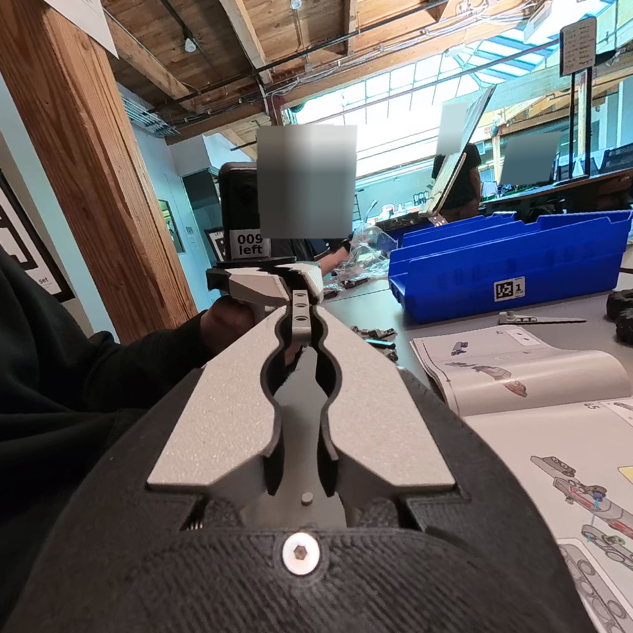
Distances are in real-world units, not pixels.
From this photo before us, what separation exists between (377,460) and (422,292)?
17.29 inches

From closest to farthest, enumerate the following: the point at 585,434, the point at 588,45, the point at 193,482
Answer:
the point at 193,482 < the point at 585,434 < the point at 588,45

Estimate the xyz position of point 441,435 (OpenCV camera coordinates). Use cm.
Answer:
(3.0, 2.9, 7.4)

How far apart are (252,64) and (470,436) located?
5332 mm

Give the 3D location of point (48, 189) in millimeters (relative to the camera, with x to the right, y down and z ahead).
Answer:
(-2383, -1111, 2720)

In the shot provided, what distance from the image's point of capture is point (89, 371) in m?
0.35

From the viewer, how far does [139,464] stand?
0.206 ft

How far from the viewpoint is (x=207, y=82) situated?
4.73 meters

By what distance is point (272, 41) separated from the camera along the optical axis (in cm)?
433.1

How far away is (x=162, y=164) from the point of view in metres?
4.90

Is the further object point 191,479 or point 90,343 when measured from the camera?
point 90,343

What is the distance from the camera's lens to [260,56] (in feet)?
13.57

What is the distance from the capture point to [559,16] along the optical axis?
13.538 feet

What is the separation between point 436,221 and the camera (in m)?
1.49

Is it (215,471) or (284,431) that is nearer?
(215,471)

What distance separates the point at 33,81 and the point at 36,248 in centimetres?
36.0

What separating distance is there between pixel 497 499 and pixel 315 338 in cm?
7.9
